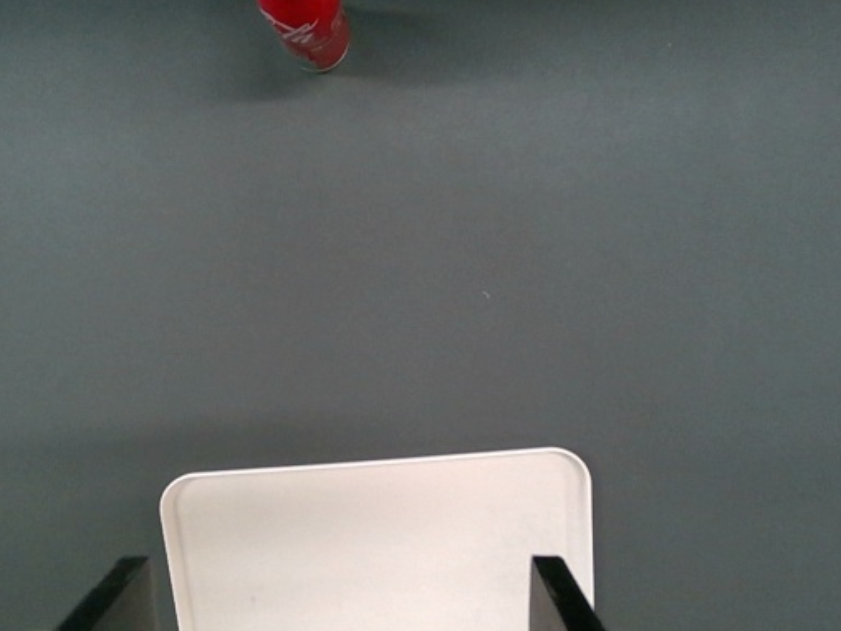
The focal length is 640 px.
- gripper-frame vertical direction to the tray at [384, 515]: Down
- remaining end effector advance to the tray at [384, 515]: 397 mm
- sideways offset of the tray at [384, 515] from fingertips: Right by 16 mm
